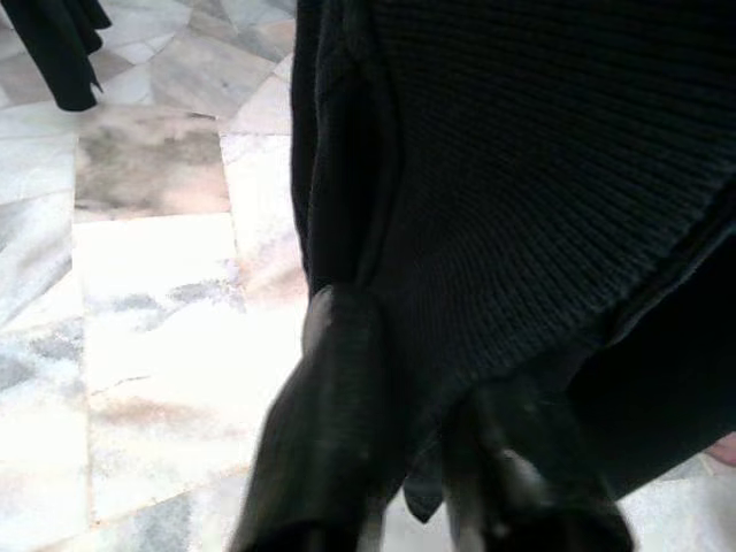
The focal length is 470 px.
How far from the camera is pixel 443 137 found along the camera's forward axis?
0.234 ft

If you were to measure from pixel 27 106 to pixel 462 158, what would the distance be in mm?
1331

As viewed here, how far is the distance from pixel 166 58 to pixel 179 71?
7.1 centimetres

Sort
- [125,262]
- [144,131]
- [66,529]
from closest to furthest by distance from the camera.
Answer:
[66,529]
[125,262]
[144,131]

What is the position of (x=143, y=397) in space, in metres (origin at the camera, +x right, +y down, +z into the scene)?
(-0.367, 0.191, 0.744)

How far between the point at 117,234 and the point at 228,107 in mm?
392

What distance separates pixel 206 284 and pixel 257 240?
0.125m

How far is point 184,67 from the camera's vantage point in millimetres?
1144

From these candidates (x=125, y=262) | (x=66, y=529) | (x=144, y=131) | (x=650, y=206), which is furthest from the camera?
(x=144, y=131)

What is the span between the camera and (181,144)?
101.3cm

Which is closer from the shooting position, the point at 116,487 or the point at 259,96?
the point at 116,487

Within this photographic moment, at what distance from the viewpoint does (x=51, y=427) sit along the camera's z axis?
2.351 ft

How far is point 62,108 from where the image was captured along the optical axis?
0.960m

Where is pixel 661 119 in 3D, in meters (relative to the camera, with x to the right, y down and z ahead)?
(0.033, -0.018, 0.052)

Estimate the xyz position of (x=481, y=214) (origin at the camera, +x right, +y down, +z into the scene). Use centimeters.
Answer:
(1.5, -0.9, 6.5)

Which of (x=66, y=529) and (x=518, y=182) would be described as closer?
(x=518, y=182)

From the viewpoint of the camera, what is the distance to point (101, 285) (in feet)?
2.754

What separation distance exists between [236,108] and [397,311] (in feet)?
3.667

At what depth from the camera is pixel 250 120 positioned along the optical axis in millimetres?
1055

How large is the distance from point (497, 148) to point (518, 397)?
0.106 feet

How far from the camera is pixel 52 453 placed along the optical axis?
69.8cm

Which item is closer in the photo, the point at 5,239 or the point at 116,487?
the point at 116,487

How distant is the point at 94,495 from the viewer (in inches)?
26.48
